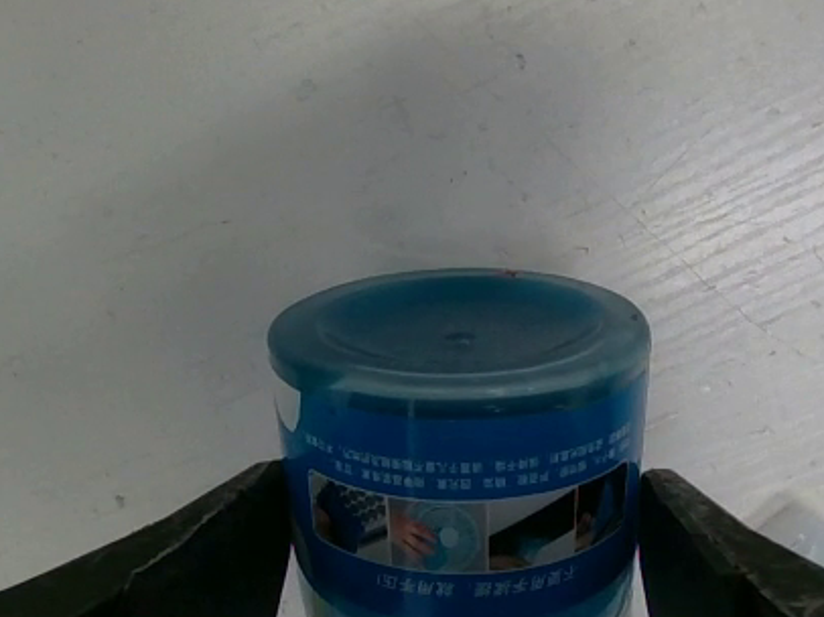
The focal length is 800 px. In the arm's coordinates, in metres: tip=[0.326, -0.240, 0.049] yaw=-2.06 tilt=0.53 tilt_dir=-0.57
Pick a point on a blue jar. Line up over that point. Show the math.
Blue jar: pixel (459, 406)
Going straight down, the gripper lands at: (463, 485)
Offset right in the picture ≈ 0.001 m
Offset up in the picture ≈ 0.029 m
Picture right, in the arm's axes = (cos(yaw), sin(yaw)) = (cos(-2.06), sin(-2.06)) = (-0.470, -0.883)
Picture up, in the arm's axes = (-sin(yaw), cos(yaw)) = (0.883, -0.470)
Move = offset right × picture right + offset up × picture up = 0.001 × (-0.470, -0.883) + 0.029 × (0.883, -0.470) = (0.025, -0.015) m
Goal = tip + move = (0.326, -0.240) + (0.025, -0.015) = (0.351, -0.255) m
Length of the move = √(0.025² + (-0.015)²) = 0.029 m
Lined up before moving (within 0.02 m)? 0.029 ≥ 0.02, so no
